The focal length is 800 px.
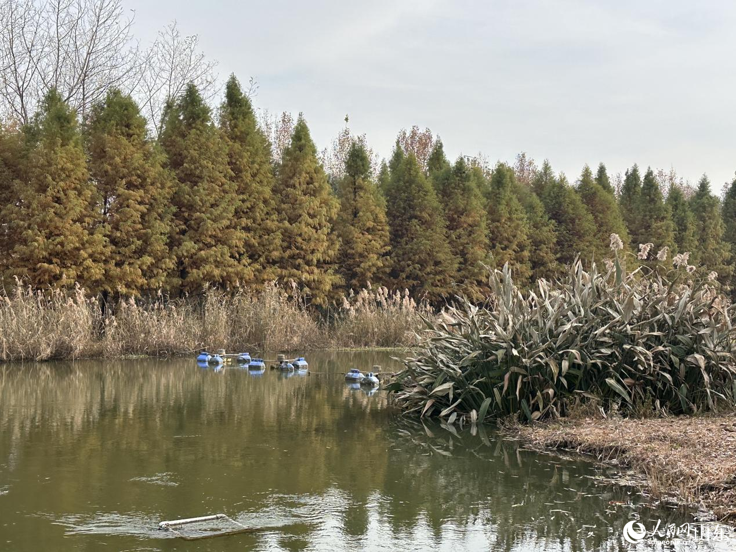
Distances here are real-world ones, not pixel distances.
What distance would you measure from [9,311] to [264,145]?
874 cm

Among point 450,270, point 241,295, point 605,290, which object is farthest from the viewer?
point 450,270

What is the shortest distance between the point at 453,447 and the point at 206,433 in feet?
7.25

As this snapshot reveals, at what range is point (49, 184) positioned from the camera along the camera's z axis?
52.9 ft

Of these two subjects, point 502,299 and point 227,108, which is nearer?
point 502,299

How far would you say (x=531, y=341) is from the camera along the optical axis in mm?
7648

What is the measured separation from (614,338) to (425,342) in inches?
79.6

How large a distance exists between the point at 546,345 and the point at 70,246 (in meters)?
11.4

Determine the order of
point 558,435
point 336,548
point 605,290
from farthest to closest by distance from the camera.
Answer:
point 605,290, point 558,435, point 336,548

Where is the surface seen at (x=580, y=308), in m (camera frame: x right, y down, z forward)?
(2.12, 0.32, 7.99)

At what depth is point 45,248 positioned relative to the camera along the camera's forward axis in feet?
51.6

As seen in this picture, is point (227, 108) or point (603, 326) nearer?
point (603, 326)

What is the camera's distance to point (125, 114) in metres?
17.9

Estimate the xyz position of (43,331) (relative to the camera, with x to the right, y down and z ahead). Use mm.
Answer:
(-5530, 948, 13664)

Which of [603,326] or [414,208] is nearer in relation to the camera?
[603,326]

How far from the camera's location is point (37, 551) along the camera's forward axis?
3943mm

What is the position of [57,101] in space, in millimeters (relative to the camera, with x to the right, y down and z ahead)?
(-6568, -3688, 16953)

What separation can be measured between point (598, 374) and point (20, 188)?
12861 millimetres

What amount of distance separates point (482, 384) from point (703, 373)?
2.04 metres

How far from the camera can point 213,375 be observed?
12.1m

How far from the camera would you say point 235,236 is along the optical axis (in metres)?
18.7

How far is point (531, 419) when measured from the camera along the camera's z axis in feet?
24.3

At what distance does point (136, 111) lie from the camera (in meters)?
18.1
